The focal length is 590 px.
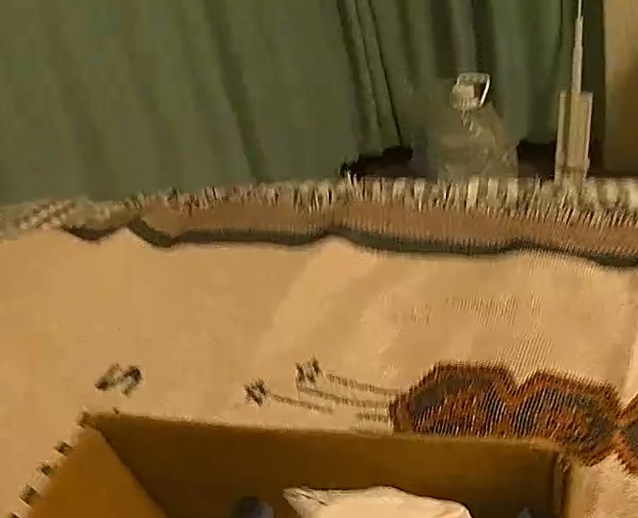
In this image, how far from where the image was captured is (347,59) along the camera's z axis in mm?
2105

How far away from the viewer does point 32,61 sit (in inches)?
38.50

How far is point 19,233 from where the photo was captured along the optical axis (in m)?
0.645

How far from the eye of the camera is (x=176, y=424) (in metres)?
0.238

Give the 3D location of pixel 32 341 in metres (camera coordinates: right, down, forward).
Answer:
(-0.244, 0.060, 0.457)

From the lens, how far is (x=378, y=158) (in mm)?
2205

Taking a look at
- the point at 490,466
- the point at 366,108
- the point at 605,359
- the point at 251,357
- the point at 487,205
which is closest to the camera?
the point at 490,466

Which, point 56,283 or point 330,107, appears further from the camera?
point 330,107

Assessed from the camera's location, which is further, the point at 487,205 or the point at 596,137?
the point at 596,137

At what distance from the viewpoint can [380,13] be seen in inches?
78.36

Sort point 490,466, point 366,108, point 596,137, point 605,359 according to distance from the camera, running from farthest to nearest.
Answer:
point 366,108 > point 596,137 > point 605,359 > point 490,466

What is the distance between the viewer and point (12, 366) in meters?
0.430

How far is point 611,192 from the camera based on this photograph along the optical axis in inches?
17.56

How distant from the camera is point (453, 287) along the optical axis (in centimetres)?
41.1

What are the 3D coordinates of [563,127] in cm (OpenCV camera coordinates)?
(78.0, -45.5, 179.6)

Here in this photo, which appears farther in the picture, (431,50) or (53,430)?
(431,50)

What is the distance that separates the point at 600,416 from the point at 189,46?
1318 millimetres

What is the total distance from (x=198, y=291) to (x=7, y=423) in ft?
0.621

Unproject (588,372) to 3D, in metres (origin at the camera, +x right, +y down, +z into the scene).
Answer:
(0.157, 0.063, 0.316)

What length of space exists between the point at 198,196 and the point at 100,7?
0.759 meters

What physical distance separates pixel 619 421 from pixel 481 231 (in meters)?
0.203

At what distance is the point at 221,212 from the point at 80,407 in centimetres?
23.5

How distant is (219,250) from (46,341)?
0.172 m
